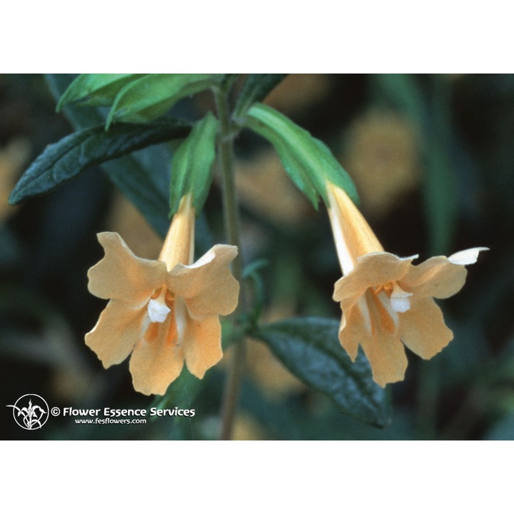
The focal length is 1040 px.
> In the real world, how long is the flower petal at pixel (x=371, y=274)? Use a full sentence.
Tip to tip, the flower petal at pixel (x=371, y=274) measures about 16mm.
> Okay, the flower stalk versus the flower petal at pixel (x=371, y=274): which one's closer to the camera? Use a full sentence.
When the flower stalk and the flower petal at pixel (x=371, y=274) are compared by distance to the camera, the closer is the flower petal.
